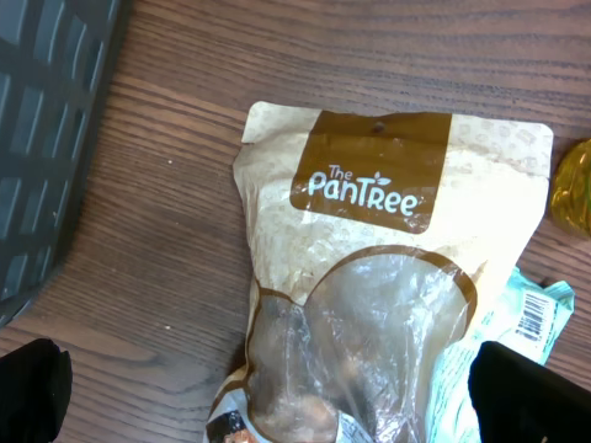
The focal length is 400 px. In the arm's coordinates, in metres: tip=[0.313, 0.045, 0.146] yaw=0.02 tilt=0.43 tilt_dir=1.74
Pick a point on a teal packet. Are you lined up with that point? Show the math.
Teal packet: at (523, 321)
Going straight down, the gripper lands at: (269, 281)
Offset right in the image ~ 0.139 m
Offset up in the image ~ -0.022 m
Image right, in the arm's axes = (cos(yaw), sin(yaw)) = (cos(0.02), sin(0.02)) = (1.000, 0.020)
Image up, in the arm's axes = (-sin(yaw), cos(yaw)) = (-0.020, 1.000)
Move = offset right * image right + offset up * image up = 0.139 * (1.000, 0.020) + (-0.022) * (-0.020, 1.000) = (0.139, -0.019) m
Target = tip + move = (0.313, 0.045) + (0.139, -0.019) = (0.452, 0.026) m
Length of the move = sqrt(0.139**2 + (-0.019)**2) = 0.140 m
Lined up (within 0.02 m)? 0.140 >= 0.02, so no
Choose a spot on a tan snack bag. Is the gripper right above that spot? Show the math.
Tan snack bag: at (393, 198)
Going straight down, the gripper lands at: (269, 281)
Offset right in the image ~ 0.060 m
Offset up in the image ~ 0.043 m
Image right, in the arm's axes = (cos(yaw), sin(yaw)) = (cos(0.02), sin(0.02)) = (1.000, 0.020)
Image up, in the arm's axes = (-sin(yaw), cos(yaw)) = (-0.020, 1.000)
Move = offset right * image right + offset up * image up = 0.060 * (1.000, 0.020) + 0.043 * (-0.020, 1.000) = (0.059, 0.044) m
Target = tip + move = (0.313, 0.045) + (0.059, 0.044) = (0.372, 0.089) m
Length of the move = sqrt(0.059**2 + 0.044**2) = 0.074 m
Lined up (within 0.02 m)? 0.074 >= 0.02, so no
